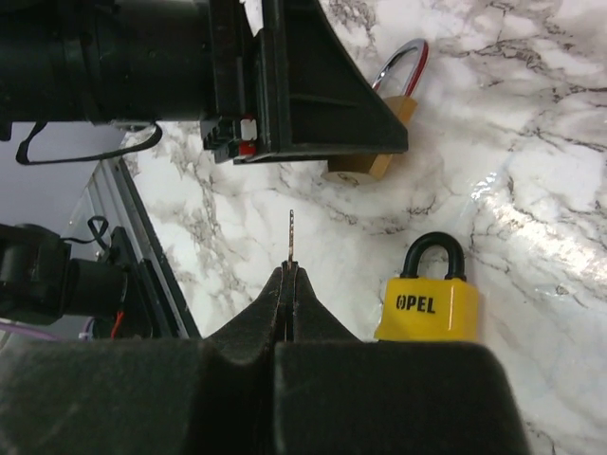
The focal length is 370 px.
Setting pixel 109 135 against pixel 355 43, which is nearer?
pixel 355 43

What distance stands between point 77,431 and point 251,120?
0.149 meters

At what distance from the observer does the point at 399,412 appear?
0.030 m

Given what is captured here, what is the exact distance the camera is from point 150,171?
1.607 feet

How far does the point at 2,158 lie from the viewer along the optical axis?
551 millimetres

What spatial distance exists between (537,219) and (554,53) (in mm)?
91

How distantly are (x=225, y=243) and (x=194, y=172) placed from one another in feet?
0.369

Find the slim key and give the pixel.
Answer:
(291, 238)

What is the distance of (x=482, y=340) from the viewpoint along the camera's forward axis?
0.604 feet

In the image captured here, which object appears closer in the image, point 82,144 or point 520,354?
point 520,354

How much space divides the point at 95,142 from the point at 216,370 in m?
0.676

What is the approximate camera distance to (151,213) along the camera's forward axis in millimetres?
458

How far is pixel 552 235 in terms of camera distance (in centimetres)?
17.5

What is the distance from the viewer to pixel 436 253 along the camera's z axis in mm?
210

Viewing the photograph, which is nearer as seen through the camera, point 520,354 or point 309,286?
point 309,286

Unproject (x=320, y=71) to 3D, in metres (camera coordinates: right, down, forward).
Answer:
(0.007, -0.074, 0.174)

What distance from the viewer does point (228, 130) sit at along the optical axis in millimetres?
167

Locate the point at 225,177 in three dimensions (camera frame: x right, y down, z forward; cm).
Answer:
(-8.0, -5.1, 36.9)
